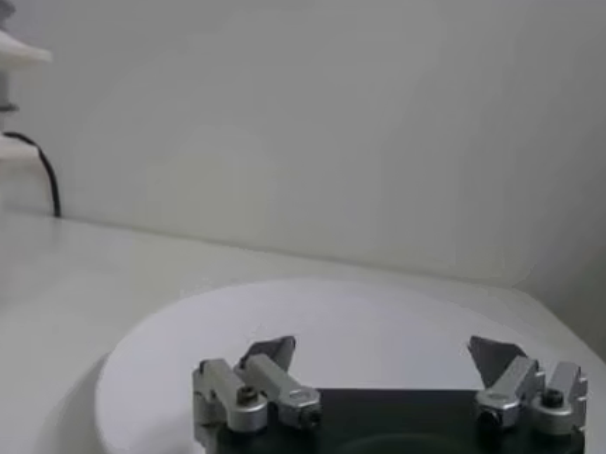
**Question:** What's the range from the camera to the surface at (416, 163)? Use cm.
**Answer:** 57.0

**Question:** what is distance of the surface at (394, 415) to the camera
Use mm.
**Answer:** 146

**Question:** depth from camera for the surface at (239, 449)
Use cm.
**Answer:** 13.3

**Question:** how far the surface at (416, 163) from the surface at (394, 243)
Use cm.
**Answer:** 10.8

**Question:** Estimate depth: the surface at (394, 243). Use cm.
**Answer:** 59.8

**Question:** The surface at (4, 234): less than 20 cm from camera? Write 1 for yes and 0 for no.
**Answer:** 0

